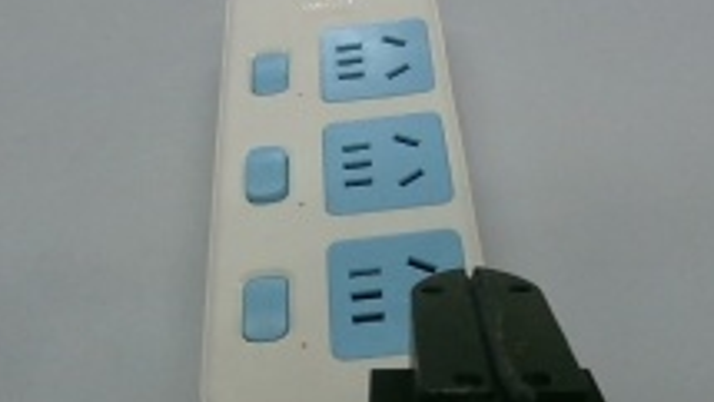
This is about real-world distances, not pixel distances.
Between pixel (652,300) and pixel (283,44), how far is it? 13.7 centimetres
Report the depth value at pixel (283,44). 23.7 centimetres
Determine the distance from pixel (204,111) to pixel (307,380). 13.1 centimetres
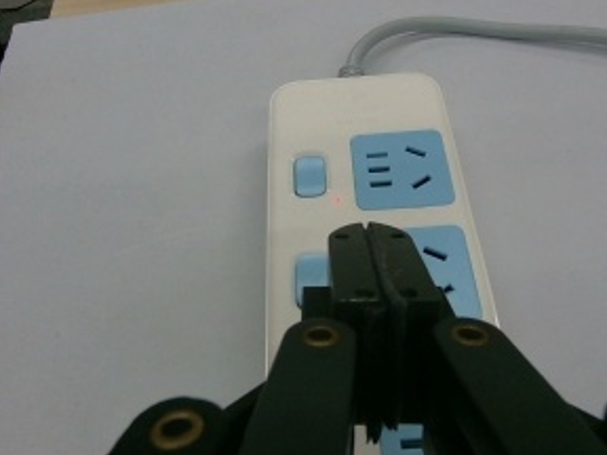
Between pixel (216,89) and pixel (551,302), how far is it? 18.2 centimetres
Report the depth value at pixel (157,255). 18.9 centimetres
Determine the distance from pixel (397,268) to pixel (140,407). 11.7 centimetres
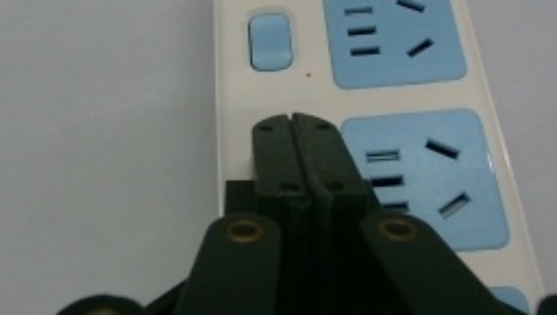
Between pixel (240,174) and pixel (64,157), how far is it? 8.2 centimetres
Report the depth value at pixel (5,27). 16.7 centimetres
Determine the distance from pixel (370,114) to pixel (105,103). 9.0 centimetres
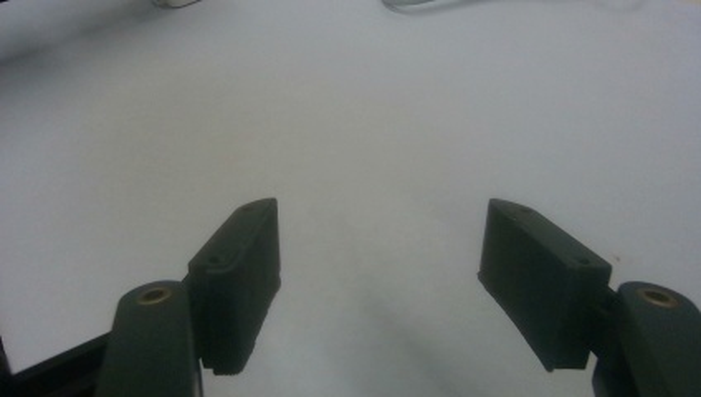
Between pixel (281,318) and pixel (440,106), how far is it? 16.8 centimetres
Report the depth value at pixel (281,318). 16.2 centimetres
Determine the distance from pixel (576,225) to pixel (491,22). 20.2 centimetres
